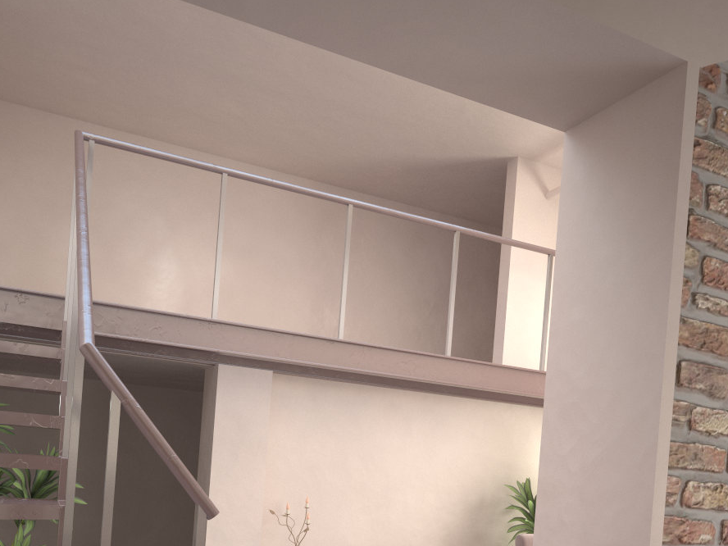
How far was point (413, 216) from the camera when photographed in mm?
5631

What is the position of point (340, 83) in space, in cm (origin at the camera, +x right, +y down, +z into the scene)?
(-17, -138, 624)

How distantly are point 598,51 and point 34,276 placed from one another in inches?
247

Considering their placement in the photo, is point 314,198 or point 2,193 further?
point 314,198

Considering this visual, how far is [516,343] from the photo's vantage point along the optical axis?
6785 millimetres

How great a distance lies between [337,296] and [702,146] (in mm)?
6509

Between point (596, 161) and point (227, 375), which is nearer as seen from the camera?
point (596, 161)

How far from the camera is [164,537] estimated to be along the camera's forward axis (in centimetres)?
735

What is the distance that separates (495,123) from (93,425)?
4.66 metres

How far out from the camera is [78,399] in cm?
275

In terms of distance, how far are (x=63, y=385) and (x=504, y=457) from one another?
3973 millimetres

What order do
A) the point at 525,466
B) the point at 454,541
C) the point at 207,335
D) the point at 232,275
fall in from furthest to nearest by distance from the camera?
the point at 232,275 > the point at 525,466 > the point at 454,541 > the point at 207,335

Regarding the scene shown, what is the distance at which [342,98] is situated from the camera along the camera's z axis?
21.2ft

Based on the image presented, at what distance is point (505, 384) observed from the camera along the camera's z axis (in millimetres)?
5700

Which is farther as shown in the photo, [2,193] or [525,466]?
[2,193]

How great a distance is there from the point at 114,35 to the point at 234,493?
3.32m

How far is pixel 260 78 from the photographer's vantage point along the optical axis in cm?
630

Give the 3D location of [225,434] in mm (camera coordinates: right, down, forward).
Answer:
(-996, 1133, 5272)

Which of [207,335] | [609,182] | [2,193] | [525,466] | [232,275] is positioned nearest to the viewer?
[609,182]

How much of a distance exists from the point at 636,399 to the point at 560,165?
5.96m

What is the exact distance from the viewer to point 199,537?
98.1 inches

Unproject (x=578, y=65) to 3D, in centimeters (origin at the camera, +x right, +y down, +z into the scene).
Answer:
(45, -42, 169)

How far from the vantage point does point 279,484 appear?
18.2ft
